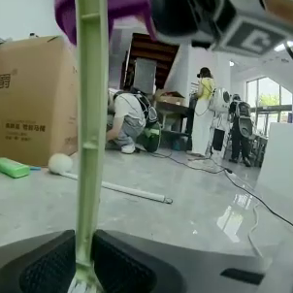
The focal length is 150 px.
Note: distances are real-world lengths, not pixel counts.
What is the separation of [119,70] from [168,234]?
14.611 feet

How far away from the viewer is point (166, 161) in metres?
1.378

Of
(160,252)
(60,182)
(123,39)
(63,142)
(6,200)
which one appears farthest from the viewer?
(123,39)

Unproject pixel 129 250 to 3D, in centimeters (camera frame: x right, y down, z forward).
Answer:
(-0.5, 5.6, 6.9)

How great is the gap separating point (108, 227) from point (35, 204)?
7.69 inches

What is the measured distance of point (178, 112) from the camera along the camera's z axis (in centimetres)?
290.4

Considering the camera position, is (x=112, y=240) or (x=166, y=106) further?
(x=166, y=106)

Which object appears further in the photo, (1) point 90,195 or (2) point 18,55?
(2) point 18,55

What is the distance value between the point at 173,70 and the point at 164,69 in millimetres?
339

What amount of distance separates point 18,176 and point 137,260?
529mm

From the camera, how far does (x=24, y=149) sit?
50.5cm

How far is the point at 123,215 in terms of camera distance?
36.0cm

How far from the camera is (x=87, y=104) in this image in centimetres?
7.7

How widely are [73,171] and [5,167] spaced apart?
11.49 inches

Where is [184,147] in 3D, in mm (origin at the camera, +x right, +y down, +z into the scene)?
(765, 6, 3112)

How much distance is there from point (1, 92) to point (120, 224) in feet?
2.512

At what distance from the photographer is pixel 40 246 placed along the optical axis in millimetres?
54

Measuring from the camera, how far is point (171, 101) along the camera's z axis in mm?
3180

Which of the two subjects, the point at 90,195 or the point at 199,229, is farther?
the point at 199,229

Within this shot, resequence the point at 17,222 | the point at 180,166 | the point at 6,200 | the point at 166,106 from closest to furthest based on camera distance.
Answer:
the point at 17,222 < the point at 6,200 < the point at 180,166 < the point at 166,106

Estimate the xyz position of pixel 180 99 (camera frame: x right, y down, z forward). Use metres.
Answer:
(0.726, -0.970, 3.215)

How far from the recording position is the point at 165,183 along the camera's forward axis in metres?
0.719

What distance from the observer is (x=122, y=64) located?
398.7cm
